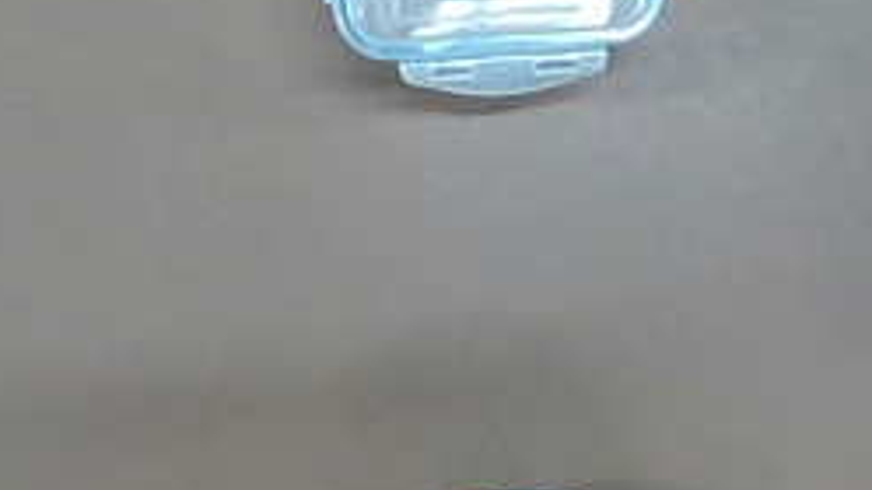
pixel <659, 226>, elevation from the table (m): 0.000
